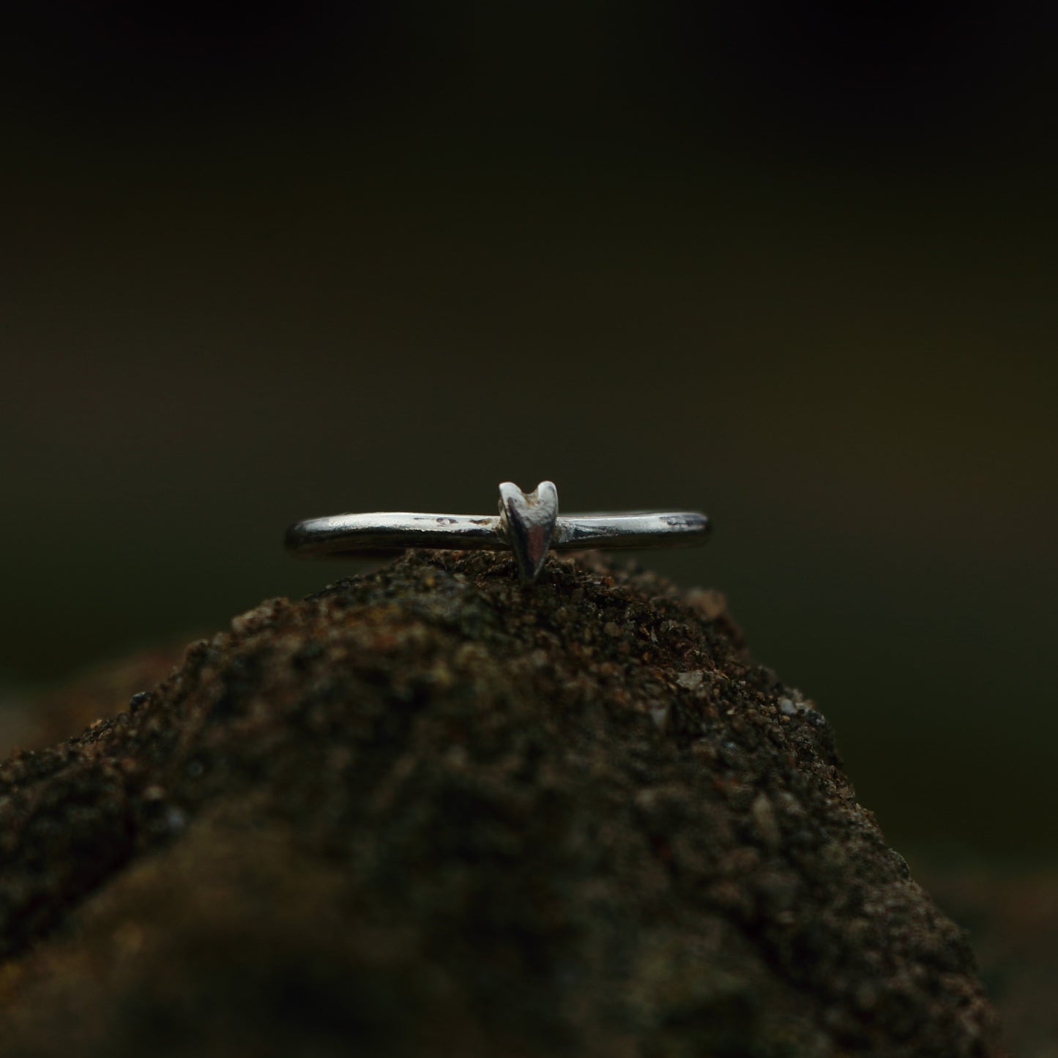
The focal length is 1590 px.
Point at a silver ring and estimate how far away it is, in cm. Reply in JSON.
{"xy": [499, 532], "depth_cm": 7.4}
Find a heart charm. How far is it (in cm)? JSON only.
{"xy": [529, 523], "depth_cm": 7.3}
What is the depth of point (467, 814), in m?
0.056
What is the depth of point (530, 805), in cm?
5.7
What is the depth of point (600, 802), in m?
0.059
